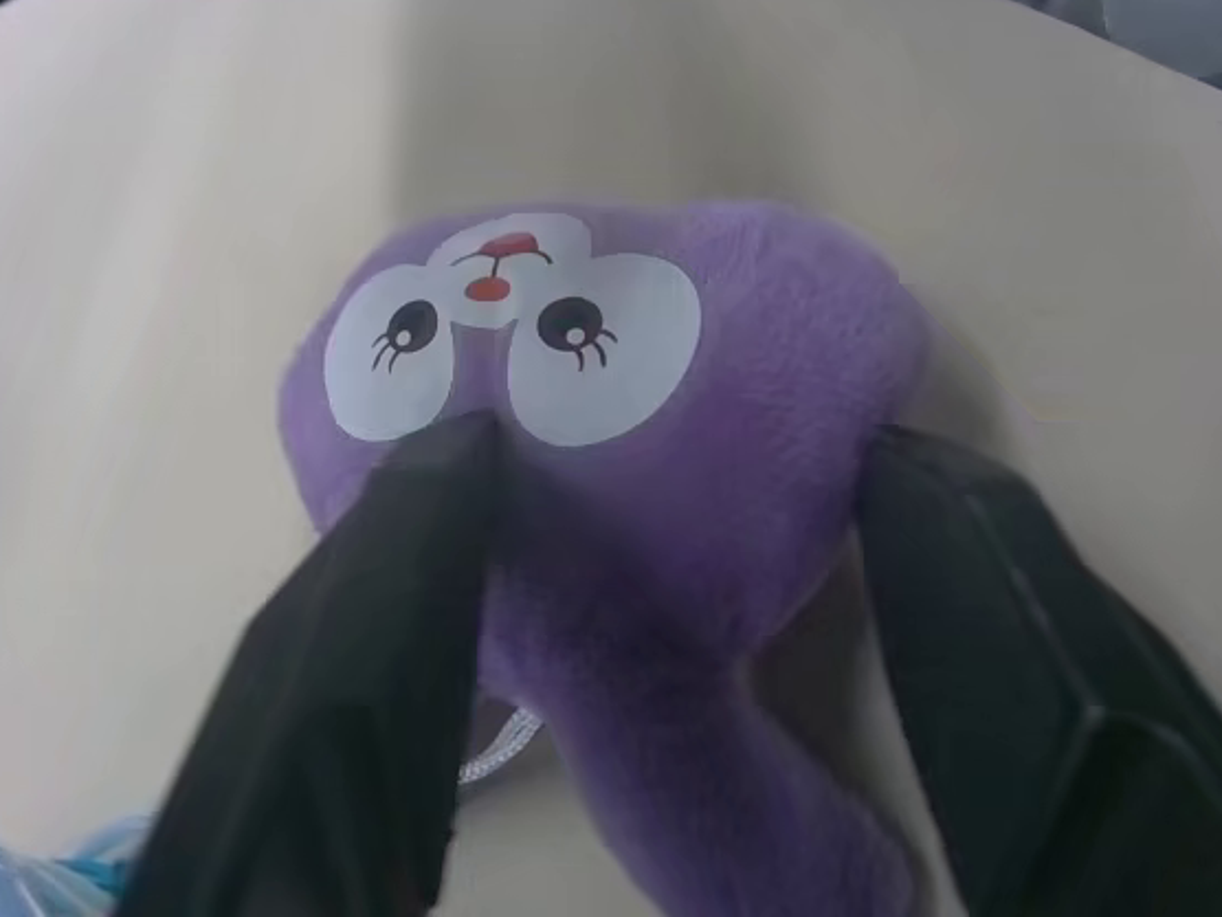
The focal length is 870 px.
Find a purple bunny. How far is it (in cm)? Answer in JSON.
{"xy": [618, 498], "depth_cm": 9.7}
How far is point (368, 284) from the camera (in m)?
0.133
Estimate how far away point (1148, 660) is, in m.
0.063
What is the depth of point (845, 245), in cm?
11.0
